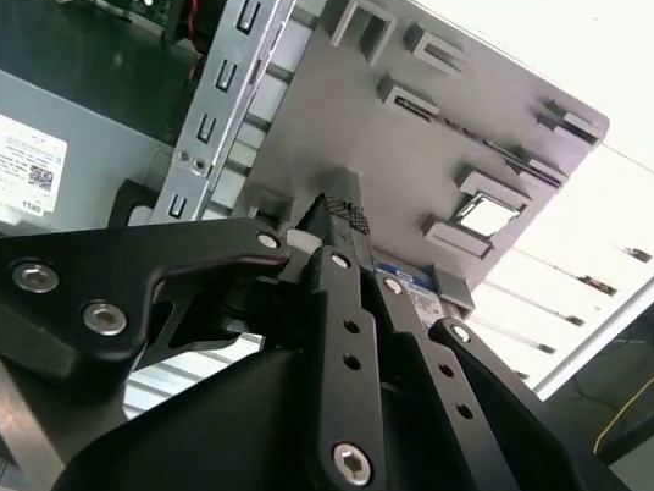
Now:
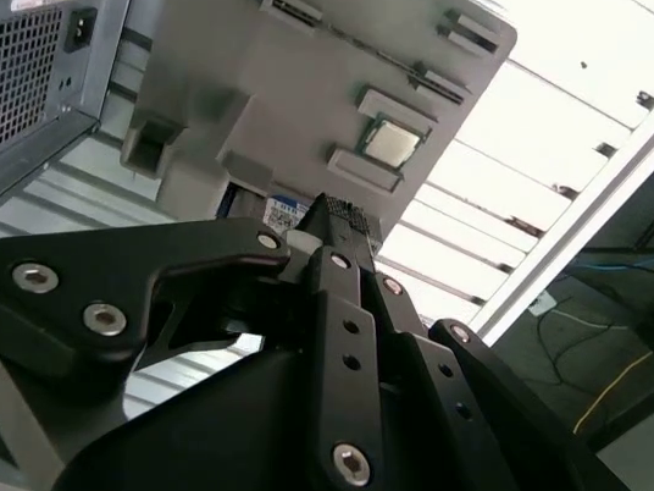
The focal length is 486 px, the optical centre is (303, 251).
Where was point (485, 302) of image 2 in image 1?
[553, 350]
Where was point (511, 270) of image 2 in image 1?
[581, 323]
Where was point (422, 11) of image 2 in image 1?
[525, 104]
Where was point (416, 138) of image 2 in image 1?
[511, 213]
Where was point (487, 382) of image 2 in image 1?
on the gripper
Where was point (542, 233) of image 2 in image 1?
[614, 291]
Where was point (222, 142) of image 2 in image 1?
hidden
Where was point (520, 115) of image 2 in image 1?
[604, 190]
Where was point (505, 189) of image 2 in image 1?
[584, 254]
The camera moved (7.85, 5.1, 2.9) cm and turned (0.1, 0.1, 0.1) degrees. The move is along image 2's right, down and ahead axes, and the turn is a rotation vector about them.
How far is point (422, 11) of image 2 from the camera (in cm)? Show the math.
In image 1: (525, 104)
Lens distortion: small
Without the rotation = (525, 104) rotated by (-0.1, -0.1, -0.1) degrees = (524, 105)
Shift in x = 524 − 422 = 102 px
Pixels from centre = 524 − 303 = 221 px
Depth = (focal length × move right − pixels from centre × move ahead) / shift = (486 × 7.85 − 221 × 2.9) / 102 = (3815.1 − 640.9) / 102 = 3174.2 / 102 = 31.1 cm
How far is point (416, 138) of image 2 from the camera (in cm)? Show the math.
In image 1: (511, 213)
Lens distortion: small
Without the rotation = (511, 213) rotated by (-0.1, -0.1, -0.1) degrees = (510, 214)
Shift in x = 510 − 416 = 94 px
Pixels from centre = 510 − 303 = 207 px
Depth = (focal length × move right − pixels from centre × move ahead) / shift = (486 × 7.85 − 207 × 2.9) / 94 = (3815.1 − 600.3) / 94 = 3214.8 / 94 = 34.2 cm
